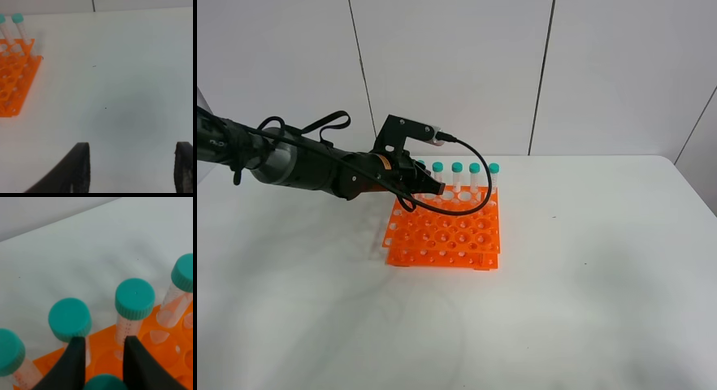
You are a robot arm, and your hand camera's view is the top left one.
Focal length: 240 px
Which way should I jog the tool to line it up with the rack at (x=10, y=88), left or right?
left
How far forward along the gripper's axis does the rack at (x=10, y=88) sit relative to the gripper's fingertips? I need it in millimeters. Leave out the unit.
316
